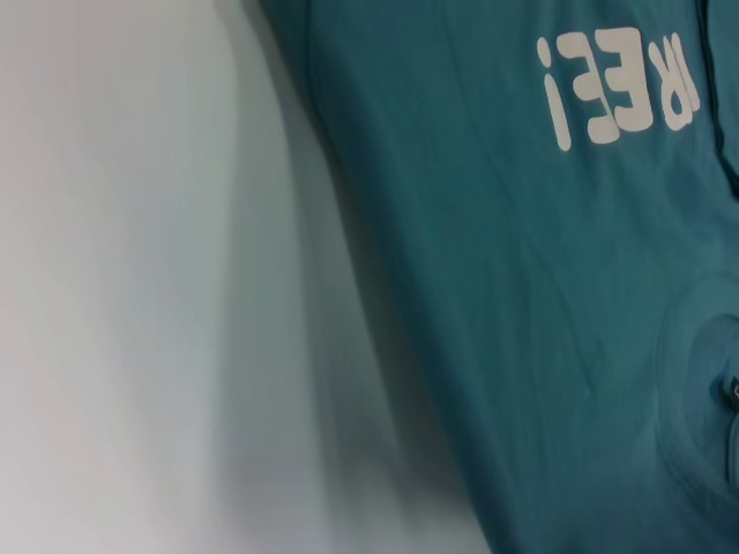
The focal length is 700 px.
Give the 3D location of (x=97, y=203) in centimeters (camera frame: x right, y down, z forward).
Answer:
(-6.6, -1.9, 17.6)

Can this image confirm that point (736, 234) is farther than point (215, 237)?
Yes

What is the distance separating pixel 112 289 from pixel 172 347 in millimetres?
21

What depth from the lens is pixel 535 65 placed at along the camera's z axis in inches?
12.07

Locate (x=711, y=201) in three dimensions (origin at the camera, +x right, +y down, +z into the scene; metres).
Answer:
(0.193, -0.045, 0.392)

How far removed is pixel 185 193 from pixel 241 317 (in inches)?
1.48

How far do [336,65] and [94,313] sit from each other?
0.108m

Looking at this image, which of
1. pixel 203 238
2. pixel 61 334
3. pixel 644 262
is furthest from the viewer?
pixel 644 262

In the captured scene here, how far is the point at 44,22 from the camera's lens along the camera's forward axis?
174mm

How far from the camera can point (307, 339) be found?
0.211 metres

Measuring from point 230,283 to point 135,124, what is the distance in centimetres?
4.9

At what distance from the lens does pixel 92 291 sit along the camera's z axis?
17.2 cm

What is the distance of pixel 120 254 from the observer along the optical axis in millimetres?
178

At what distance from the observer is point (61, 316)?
0.166 metres

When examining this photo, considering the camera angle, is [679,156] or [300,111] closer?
[300,111]

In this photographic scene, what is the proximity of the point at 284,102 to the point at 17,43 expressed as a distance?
7.7cm

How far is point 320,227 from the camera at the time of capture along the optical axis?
0.726 feet

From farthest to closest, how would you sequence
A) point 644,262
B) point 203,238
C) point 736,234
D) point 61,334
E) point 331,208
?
point 736,234
point 644,262
point 331,208
point 203,238
point 61,334

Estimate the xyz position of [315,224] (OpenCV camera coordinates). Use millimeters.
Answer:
(-15, -18, 220)

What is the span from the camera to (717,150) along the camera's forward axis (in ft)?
1.343

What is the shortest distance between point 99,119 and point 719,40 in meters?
0.398

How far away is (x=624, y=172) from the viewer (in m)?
0.342

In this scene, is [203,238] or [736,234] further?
[736,234]
